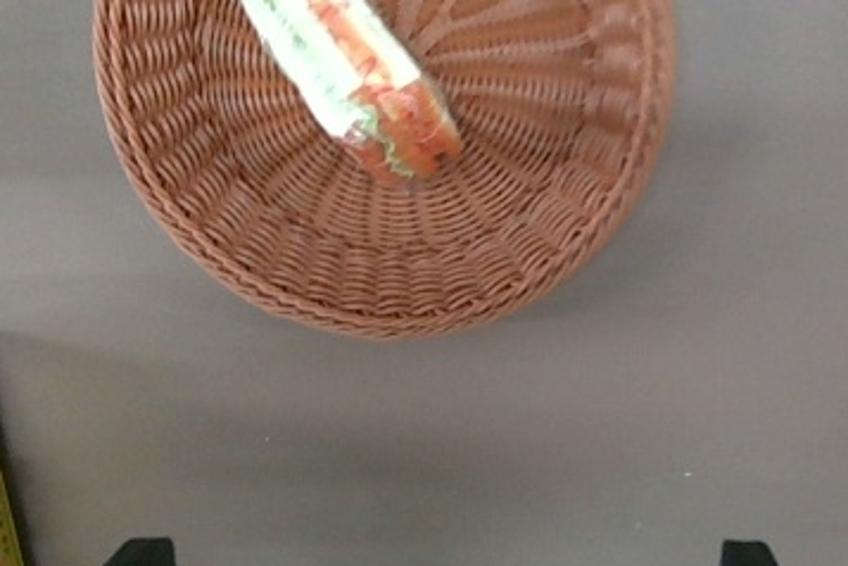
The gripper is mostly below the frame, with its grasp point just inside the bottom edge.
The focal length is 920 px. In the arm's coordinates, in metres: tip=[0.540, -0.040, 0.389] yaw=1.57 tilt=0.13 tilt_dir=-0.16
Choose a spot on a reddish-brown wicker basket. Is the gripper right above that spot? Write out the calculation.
Reddish-brown wicker basket: pixel (542, 174)
Where the gripper would land: (512, 158)
Error right in the picture ≈ 0.017 m
Error up in the picture ≈ -0.009 m
Picture right, in the arm's axes = (cos(yaw), sin(yaw)) = (cos(1.57), sin(1.57)) = (0.001, 1.000)
Picture up, in the arm's axes = (-sin(yaw), cos(yaw)) = (-1.000, 0.001)
Move = error right × picture right + error up × picture up = 0.017 × (0.001, 1.000) + (-0.009) × (-1.000, 0.001) = (0.009, 0.017) m
Target = tip + move = (0.540, -0.040) + (0.009, 0.017) = (0.549, -0.023) m
Length of the move = √(0.009² + 0.017²) = 0.019 m
Lined up (within 0.02 m)? 0.019 < 0.02, so yes
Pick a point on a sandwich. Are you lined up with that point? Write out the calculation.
Sandwich: pixel (345, 53)
Where the gripper would land: (512, 158)
Error right in the picture ≈ -0.071 m
Error up in the picture ≈ 0.067 m
Picture right, in the arm's axes = (cos(yaw), sin(yaw)) = (cos(1.57), sin(1.57)) = (0.001, 1.000)
Picture up, in the arm's axes = (-sin(yaw), cos(yaw)) = (-1.000, 0.001)
Move = error right × picture right + error up × picture up = -0.071 × (0.001, 1.000) + 0.067 × (-1.000, 0.001) = (-0.067, -0.071) m
Target = tip + move = (0.540, -0.040) + (-0.067, -0.071) = (0.473, -0.111) m
Length of the move = √((-0.067)² + (-0.071)²) = 0.098 m
Lined up (within 0.02 m)? 0.098 ≥ 0.02, so no
